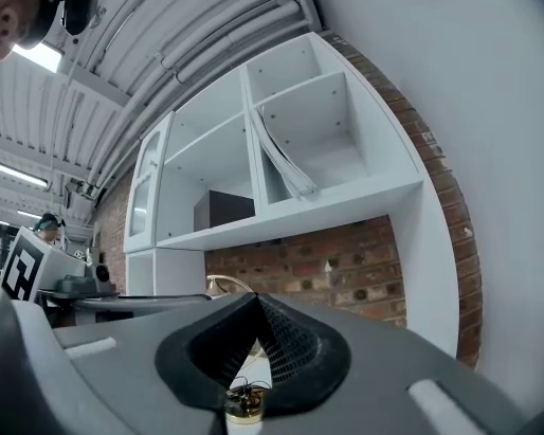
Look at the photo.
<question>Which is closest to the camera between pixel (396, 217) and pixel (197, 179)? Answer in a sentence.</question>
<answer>Measured from the camera, the closer of pixel (396, 217) and pixel (197, 179) is pixel (396, 217).</answer>
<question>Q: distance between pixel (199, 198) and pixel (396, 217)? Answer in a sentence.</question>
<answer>The distance from pixel (199, 198) to pixel (396, 217) is 28.8 inches.</answer>
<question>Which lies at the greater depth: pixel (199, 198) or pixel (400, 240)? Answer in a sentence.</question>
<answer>Between pixel (199, 198) and pixel (400, 240), the one lying at greater depth is pixel (199, 198).</answer>
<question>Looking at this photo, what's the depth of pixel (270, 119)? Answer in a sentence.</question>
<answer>The camera is separated from pixel (270, 119) by 16.8 inches.</answer>
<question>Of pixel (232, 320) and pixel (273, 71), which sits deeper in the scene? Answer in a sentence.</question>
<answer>Of pixel (232, 320) and pixel (273, 71), the more distant from the viewpoint is pixel (273, 71).</answer>
